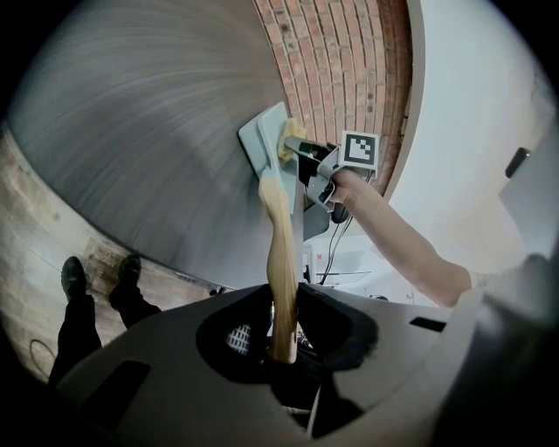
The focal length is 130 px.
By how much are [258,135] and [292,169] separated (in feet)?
0.607

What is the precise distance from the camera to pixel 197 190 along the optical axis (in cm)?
8.3

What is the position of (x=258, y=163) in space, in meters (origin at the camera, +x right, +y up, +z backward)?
(-0.029, 0.073, -0.159)

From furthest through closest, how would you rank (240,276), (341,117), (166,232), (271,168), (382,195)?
(382,195), (341,117), (271,168), (240,276), (166,232)

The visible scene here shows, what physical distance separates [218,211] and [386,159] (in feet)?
3.522

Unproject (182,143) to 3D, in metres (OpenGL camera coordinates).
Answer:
(-0.064, 0.050, -0.067)

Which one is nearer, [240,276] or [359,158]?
[240,276]

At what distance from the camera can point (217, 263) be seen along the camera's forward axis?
3.93 inches

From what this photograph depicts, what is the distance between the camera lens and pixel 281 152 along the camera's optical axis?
0.279 m

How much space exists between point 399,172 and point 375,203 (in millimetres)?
827

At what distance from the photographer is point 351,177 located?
213 millimetres

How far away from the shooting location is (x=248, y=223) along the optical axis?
15.6 centimetres

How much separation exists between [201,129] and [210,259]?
0.101 meters

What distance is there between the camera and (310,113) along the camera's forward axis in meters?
0.582

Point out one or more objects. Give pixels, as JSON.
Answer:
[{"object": "wooden handle", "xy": [282, 263]}]

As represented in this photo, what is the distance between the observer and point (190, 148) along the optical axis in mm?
74

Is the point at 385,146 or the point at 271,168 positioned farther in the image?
the point at 385,146

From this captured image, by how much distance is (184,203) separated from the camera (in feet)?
0.237
